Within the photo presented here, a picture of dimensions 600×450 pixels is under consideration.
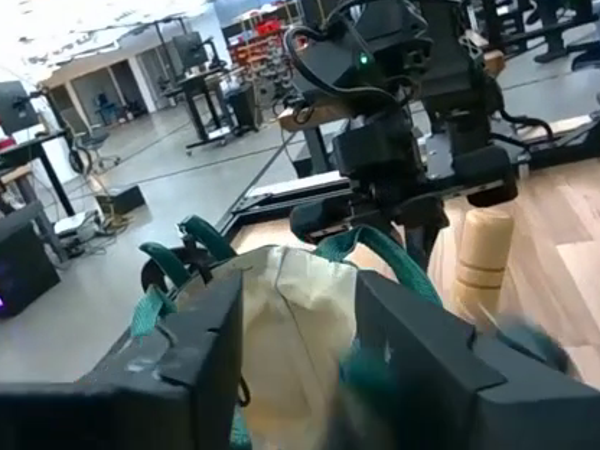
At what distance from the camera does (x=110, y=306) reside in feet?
9.360

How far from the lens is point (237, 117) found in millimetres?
5388

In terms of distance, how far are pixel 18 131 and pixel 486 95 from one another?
4.277 metres

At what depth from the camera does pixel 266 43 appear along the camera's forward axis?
535.7cm

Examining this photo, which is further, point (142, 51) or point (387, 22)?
point (142, 51)

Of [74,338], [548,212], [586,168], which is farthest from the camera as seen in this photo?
[74,338]

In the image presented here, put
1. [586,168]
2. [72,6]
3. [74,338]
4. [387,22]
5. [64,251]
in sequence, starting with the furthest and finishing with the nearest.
1. [72,6]
2. [64,251]
3. [74,338]
4. [586,168]
5. [387,22]

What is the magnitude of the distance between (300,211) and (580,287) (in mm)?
246

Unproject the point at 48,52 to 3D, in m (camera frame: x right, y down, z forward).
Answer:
(-2.725, -1.866, 4.785)

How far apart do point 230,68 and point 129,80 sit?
1.174m

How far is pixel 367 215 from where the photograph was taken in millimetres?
406

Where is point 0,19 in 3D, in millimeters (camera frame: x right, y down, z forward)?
(-3067, -2108, 4473)

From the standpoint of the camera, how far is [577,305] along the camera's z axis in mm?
393

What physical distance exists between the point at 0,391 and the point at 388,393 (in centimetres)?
7.0

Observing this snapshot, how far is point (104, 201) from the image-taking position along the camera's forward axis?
429.6 centimetres

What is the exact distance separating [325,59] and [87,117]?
212.45 inches

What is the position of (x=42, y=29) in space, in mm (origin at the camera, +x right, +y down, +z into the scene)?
(-2746, -2086, 4703)

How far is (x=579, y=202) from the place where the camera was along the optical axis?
53.9 centimetres

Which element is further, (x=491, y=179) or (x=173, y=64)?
(x=173, y=64)

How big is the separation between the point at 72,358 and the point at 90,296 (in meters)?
0.777

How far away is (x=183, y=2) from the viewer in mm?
5194

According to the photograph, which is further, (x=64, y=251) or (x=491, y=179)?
(x=64, y=251)

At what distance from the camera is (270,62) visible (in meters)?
5.412
